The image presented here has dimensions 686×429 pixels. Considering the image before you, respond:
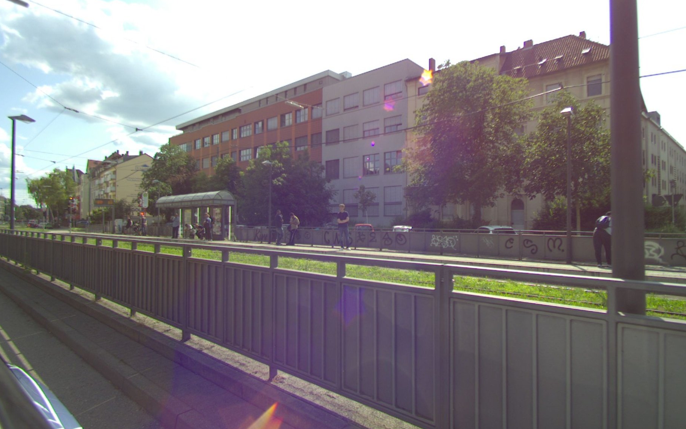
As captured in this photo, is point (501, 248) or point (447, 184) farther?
point (447, 184)

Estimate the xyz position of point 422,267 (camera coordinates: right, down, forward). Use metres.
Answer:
(2.56, 1.68, 12.13)

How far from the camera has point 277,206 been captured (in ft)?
127

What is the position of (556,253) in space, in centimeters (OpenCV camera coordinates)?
(669, 119, 1178)

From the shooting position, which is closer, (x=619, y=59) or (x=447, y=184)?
(x=619, y=59)

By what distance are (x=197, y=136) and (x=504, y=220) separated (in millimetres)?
64423

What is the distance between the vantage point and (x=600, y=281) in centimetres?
900

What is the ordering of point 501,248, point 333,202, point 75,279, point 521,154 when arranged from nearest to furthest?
point 75,279, point 501,248, point 521,154, point 333,202

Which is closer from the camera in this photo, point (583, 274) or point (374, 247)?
point (583, 274)

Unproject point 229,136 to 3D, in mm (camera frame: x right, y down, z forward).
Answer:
(-21328, -14209, 70393)

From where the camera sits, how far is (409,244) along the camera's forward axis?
50.1ft

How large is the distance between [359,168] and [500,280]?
40.1 meters

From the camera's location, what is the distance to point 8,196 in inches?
465

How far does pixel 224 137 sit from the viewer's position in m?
71.8

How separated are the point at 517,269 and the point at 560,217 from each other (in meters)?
15.6

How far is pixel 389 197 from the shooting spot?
153 feet

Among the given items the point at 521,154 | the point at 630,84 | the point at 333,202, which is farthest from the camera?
the point at 333,202

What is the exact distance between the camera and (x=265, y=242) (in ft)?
70.7

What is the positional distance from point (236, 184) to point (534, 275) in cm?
4042

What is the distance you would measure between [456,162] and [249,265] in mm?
16010

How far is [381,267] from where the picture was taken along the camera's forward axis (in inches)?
518

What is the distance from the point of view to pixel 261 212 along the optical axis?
3830 cm

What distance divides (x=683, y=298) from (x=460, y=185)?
19038mm
